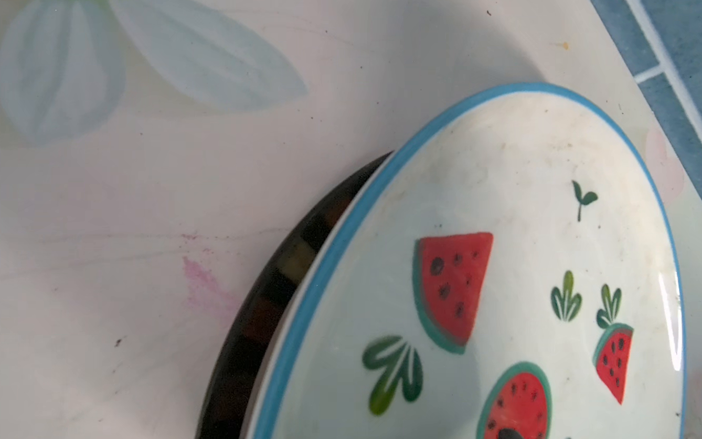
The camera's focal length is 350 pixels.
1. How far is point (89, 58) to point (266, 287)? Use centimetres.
Close to 8.8 cm.
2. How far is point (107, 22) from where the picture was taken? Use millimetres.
Depth: 126 mm.
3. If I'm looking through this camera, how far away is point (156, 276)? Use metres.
Roughly 0.120 m.
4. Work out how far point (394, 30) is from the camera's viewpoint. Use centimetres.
The camera is 16.4 cm from point (394, 30).
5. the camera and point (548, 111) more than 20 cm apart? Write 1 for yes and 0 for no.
0
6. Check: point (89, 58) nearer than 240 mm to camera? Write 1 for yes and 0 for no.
1
